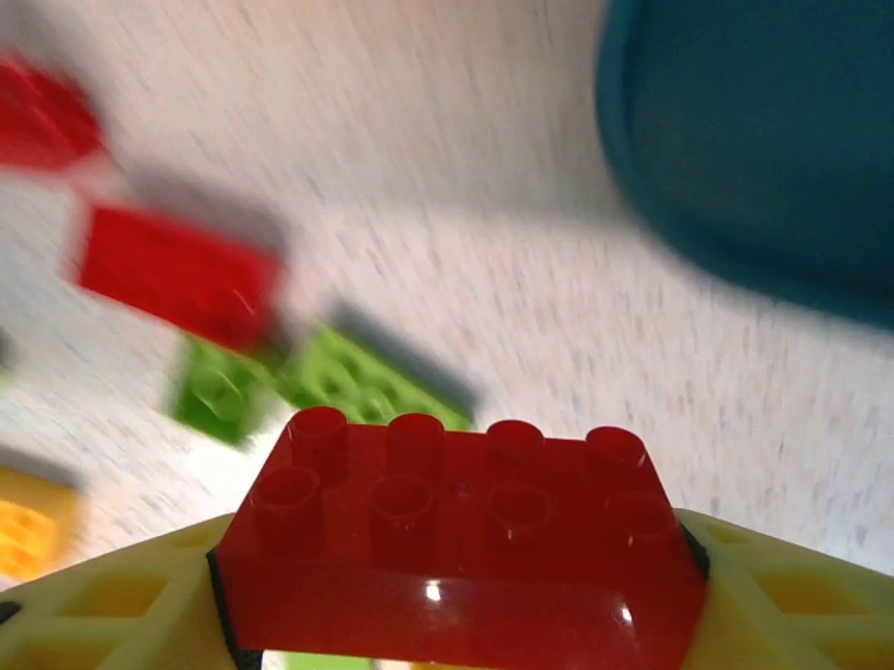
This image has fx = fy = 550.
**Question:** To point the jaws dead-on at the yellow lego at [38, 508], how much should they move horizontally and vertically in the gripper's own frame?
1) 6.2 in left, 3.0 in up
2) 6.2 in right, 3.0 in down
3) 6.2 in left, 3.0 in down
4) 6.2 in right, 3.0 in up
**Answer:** 3

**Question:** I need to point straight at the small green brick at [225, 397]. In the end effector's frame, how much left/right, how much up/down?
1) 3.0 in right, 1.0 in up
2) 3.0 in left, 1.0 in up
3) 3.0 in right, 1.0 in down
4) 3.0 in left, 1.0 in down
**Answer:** 4

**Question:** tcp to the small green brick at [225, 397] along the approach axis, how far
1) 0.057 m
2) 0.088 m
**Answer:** 2

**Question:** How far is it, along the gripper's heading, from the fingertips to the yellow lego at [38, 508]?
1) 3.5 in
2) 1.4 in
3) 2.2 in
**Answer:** 1

